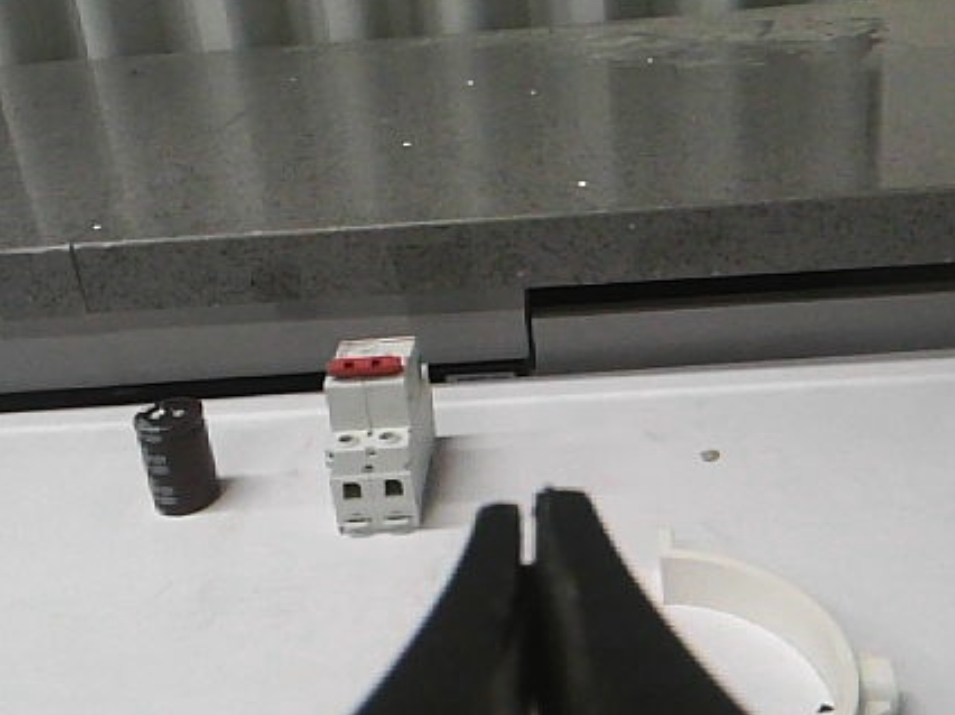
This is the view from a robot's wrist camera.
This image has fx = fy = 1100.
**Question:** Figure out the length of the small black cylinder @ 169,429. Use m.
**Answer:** 0.052 meters.

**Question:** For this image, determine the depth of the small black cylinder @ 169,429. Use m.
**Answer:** 0.493 meters.

